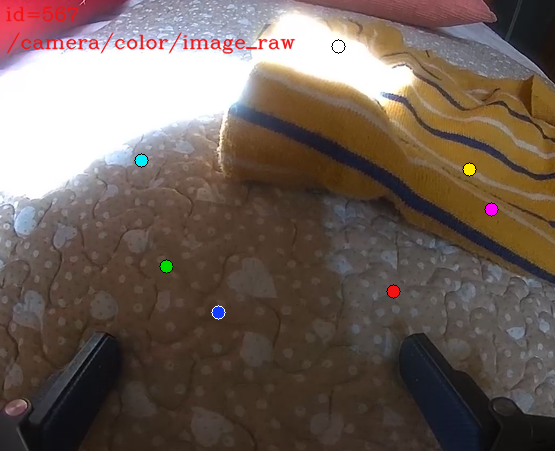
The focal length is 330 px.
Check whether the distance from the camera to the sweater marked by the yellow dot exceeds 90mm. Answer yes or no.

Yes.

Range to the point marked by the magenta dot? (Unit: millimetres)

Around 126mm.

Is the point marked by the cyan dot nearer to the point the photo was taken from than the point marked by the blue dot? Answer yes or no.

No.

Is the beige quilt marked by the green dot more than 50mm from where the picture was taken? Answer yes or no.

Yes.

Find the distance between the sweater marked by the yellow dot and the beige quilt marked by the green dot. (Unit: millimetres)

Around 167mm.

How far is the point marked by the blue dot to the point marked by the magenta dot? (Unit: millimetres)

Around 123mm.

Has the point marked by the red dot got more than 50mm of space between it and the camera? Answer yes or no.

Yes.

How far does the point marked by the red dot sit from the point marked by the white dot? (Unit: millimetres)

Around 140mm.

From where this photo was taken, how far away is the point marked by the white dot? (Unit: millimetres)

Around 174mm.

